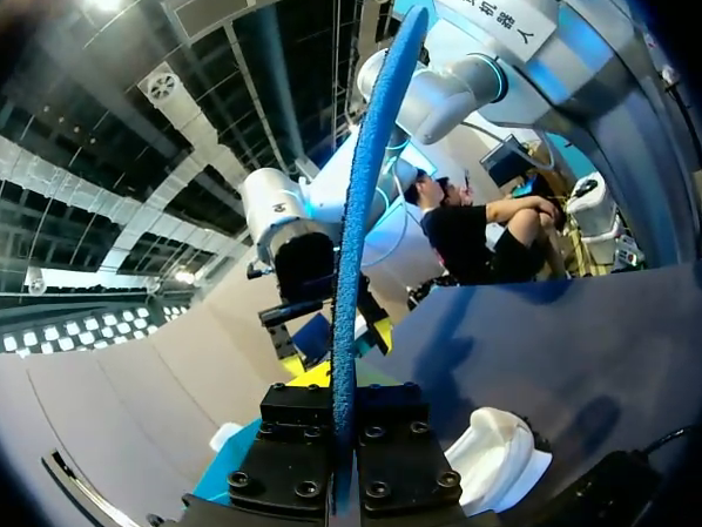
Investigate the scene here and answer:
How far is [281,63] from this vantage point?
3.65 metres

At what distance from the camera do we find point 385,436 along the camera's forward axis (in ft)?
0.21

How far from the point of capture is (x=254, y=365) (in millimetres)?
2351

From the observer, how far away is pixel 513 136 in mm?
1646

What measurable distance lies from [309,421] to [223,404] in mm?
2560

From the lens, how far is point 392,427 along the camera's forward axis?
0.226 feet

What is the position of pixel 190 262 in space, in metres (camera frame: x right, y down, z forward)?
(-5.038, -0.044, 6.665)

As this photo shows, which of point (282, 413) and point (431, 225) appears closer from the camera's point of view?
point (282, 413)

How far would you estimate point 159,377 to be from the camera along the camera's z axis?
1.54 meters

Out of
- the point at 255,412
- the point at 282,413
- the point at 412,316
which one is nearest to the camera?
the point at 282,413

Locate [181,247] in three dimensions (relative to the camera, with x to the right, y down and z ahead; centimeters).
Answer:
(-488.7, -48.4, 596.1)

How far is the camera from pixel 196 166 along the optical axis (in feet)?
13.37

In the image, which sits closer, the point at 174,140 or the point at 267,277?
the point at 267,277

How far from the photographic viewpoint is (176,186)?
4.02 meters

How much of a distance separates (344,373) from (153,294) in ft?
27.63

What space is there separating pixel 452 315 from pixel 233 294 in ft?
7.53

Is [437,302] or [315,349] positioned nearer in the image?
[437,302]

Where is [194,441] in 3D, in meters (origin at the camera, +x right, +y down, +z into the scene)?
(-1.298, 1.492, 1.354)

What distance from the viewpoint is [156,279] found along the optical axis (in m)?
5.73

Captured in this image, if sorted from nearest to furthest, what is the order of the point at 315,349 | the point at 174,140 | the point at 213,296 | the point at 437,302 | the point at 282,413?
the point at 282,413
the point at 437,302
the point at 315,349
the point at 213,296
the point at 174,140

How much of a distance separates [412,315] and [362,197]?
95.2cm

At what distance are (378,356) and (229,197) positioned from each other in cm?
674.3

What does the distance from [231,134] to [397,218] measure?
4.49 meters
